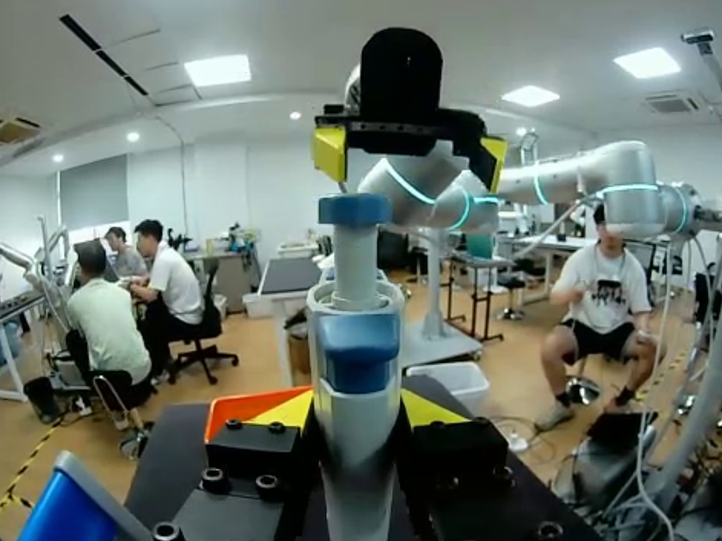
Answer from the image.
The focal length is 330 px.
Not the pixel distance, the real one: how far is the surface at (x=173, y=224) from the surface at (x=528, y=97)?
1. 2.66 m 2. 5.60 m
2. 5.60 m
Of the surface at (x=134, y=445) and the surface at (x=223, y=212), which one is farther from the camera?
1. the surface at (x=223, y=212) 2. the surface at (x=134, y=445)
1. the surface at (x=223, y=212)
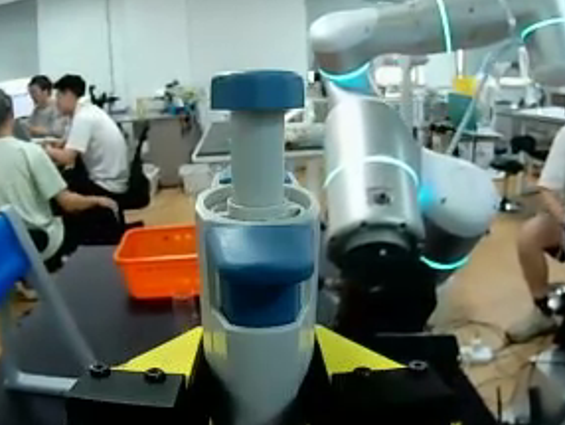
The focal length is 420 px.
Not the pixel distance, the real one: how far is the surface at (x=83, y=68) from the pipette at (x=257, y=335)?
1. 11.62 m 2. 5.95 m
2. 5.95 m
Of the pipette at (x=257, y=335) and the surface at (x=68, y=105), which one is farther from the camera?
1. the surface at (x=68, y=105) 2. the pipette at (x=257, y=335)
1. the surface at (x=68, y=105)
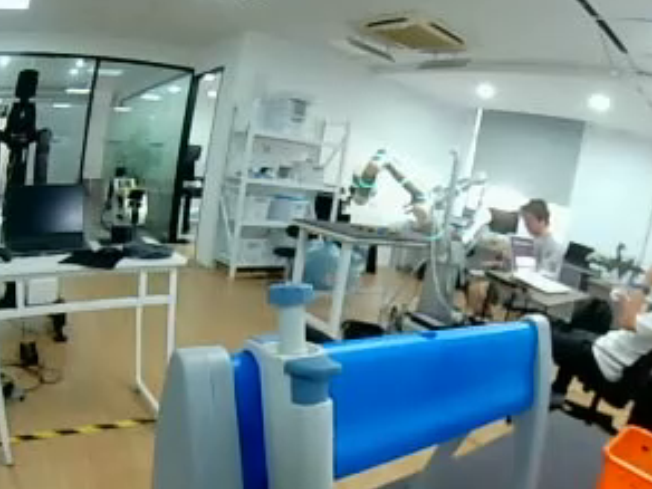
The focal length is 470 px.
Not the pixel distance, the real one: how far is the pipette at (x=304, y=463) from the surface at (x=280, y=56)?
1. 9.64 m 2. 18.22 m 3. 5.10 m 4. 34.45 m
3. 5.10 m
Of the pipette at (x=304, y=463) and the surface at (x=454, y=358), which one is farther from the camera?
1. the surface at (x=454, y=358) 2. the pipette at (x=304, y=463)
1. the surface at (x=454, y=358)
